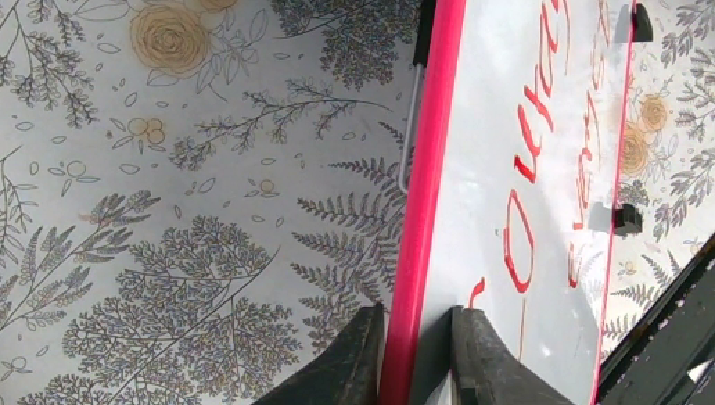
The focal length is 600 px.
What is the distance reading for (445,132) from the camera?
13.5 centimetres

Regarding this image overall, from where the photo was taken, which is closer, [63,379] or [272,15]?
[63,379]

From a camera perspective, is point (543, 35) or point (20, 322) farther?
point (20, 322)

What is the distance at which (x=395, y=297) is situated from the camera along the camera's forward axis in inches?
4.98

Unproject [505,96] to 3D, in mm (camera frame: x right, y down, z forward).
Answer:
(43, -30, 169)

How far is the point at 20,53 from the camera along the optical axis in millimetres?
318

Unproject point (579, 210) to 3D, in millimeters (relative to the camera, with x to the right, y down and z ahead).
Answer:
(105, 3, 271)

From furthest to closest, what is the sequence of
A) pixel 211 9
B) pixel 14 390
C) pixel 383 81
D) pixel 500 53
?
pixel 383 81, pixel 211 9, pixel 14 390, pixel 500 53

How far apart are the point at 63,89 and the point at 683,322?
449 mm

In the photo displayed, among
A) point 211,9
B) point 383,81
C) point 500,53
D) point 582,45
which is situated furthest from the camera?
point 383,81

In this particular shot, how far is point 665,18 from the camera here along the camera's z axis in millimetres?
471

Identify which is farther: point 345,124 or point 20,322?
point 345,124

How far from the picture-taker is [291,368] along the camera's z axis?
34.0 cm

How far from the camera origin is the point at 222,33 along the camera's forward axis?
351 mm

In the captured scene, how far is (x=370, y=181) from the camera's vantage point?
370 millimetres

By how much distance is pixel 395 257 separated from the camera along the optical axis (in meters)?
0.368

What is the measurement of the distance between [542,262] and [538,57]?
0.239 ft

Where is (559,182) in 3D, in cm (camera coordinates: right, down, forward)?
(8.0, -0.8, 23.0)

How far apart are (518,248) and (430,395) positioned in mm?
72

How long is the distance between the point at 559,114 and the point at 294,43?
0.190m

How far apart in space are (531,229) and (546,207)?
0.069 ft

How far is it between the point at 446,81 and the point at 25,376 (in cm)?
26.8

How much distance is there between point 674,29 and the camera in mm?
473
